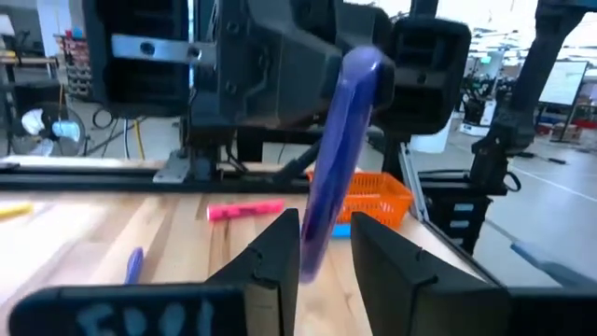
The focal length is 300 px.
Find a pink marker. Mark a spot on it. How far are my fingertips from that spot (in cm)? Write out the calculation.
Where the fingertips would meet: pixel (329, 223), depth ≈ 11.0 cm
Pink marker: pixel (220, 211), depth ≈ 44.6 cm
Ahead = object depth - fingertip depth = 44.6 - 11.0 = 33.6 cm
Right of the fingertips ≈ -12.9 cm
Down from the fingertips ≈ 4.1 cm
Distance = √(ahead² + right² + down²) = √(33.6² + (-12.9)² + 4.1²) = 36.2 cm
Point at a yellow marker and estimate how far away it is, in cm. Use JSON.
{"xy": [11, 211], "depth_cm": 40.8}
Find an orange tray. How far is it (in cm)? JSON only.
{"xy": [371, 186], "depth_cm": 53.7}
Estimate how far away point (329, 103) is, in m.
0.092
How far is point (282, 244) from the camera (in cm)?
7.7
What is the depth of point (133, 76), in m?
0.137
